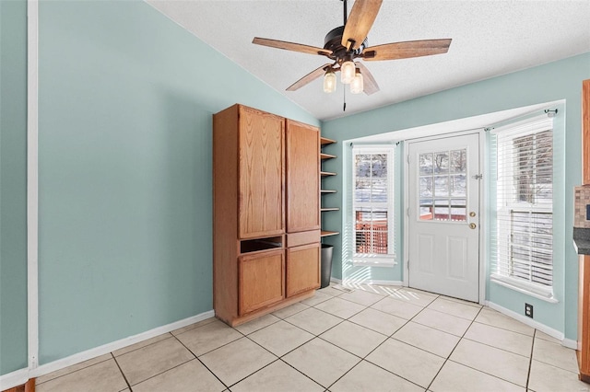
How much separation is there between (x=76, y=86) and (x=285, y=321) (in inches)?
112

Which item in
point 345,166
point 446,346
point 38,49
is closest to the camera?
point 38,49

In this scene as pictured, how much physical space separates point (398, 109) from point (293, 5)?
6.41 ft

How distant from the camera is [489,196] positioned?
126 inches

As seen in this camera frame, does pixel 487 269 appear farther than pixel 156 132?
Yes

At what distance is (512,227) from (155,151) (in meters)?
3.89

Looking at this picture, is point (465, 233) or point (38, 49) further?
point (465, 233)

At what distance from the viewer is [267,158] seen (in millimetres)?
2832

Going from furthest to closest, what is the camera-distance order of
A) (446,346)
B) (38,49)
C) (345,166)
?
(345,166) > (446,346) > (38,49)

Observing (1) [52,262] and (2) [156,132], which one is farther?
(2) [156,132]

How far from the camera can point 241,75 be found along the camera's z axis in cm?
317

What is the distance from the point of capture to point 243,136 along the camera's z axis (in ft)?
8.59

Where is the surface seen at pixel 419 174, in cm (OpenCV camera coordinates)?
(179, -31, 375)

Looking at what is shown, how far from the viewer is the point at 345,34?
1.53 m

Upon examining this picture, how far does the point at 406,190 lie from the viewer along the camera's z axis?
3.86 metres

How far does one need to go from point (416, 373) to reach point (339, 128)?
323cm

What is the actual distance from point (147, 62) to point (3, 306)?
2.22m

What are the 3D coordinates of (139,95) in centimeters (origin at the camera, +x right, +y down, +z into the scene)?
(-143, -93, 242)

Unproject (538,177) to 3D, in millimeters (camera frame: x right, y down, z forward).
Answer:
(2451, -190, 2631)

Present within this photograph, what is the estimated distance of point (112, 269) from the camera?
2244 mm

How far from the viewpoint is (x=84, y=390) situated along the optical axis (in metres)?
1.78

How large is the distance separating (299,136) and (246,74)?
1.01m

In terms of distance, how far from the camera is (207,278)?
2.88 meters
